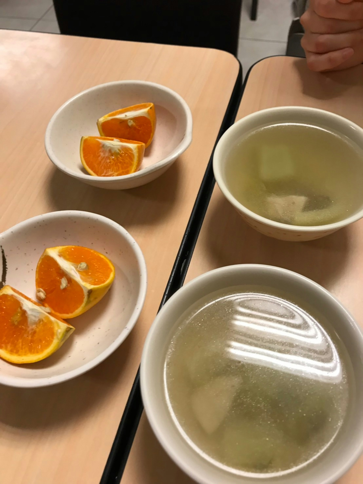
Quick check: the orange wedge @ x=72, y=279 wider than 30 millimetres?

yes

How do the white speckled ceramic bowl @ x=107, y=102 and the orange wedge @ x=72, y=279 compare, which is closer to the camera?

The orange wedge is closest.

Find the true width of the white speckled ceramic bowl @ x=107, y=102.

Somewhere near 140 millimetres.

